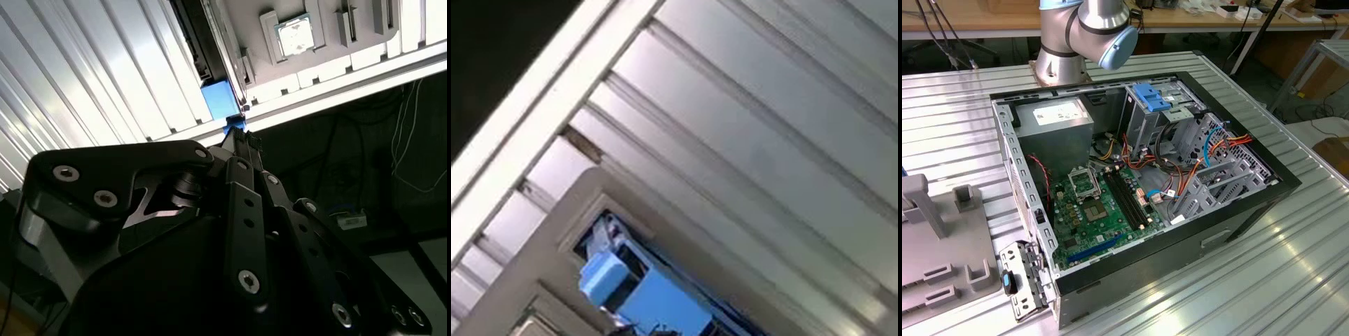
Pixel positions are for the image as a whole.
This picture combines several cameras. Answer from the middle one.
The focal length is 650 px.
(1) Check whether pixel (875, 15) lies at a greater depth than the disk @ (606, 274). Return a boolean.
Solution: true
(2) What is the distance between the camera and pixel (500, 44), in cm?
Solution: around 115.8 cm
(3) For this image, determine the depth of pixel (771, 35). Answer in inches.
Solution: around 15.1 in
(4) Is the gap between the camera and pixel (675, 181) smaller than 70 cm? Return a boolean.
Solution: true
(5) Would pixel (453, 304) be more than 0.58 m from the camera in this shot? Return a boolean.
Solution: false
